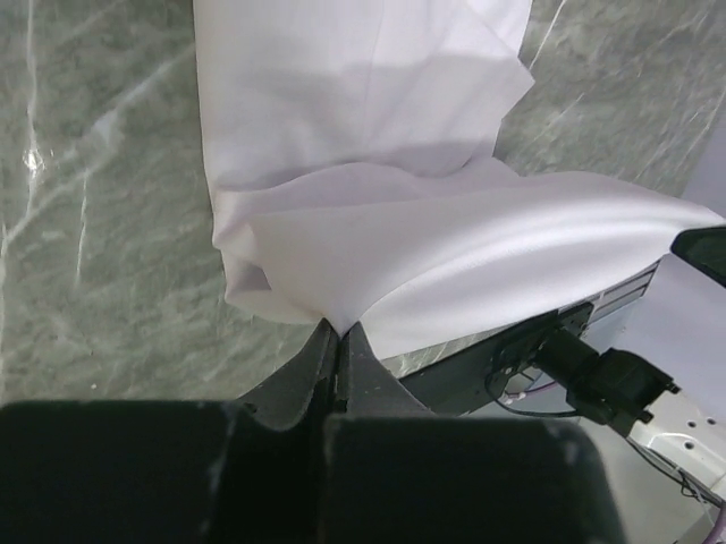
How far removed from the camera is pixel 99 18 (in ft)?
0.574

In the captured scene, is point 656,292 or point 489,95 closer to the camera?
point 489,95

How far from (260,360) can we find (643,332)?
0.727 m

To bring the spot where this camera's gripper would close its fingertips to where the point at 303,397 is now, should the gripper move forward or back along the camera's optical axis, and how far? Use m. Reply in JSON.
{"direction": "back", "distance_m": 0.068}

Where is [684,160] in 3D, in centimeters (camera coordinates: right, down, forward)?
(42.6, -15.1, 57.8)

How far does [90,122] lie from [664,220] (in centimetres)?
27.8

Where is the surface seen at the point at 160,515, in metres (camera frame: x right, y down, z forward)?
(-0.013, 0.016, 0.029)

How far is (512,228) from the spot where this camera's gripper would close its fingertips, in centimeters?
7.8

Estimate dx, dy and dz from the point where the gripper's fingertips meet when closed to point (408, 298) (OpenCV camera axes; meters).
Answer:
(0.023, -0.009, 0.010)

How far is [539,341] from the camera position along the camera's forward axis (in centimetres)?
56.8

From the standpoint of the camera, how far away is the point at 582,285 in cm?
21.6

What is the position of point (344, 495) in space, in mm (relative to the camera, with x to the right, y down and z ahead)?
(-1, 15, 30)

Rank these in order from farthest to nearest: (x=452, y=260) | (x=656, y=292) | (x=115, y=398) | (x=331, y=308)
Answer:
1. (x=656, y=292)
2. (x=115, y=398)
3. (x=452, y=260)
4. (x=331, y=308)

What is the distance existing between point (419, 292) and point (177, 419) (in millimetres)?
133

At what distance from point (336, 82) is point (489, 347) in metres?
0.375

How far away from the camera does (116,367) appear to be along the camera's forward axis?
25.9 centimetres

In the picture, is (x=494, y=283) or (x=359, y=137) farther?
(x=359, y=137)

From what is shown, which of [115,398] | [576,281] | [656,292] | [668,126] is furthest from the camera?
[656,292]

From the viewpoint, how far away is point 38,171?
18.9 centimetres

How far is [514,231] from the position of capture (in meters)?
0.174

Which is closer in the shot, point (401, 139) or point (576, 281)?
point (576, 281)

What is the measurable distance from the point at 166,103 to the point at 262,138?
4.9cm

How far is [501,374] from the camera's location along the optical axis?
0.561 metres

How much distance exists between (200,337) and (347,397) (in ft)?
0.736

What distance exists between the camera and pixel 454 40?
26.6cm

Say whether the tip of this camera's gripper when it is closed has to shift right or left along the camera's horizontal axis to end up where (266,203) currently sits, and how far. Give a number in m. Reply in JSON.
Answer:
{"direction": "left", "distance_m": 0.044}

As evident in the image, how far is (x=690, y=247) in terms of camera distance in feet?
0.790
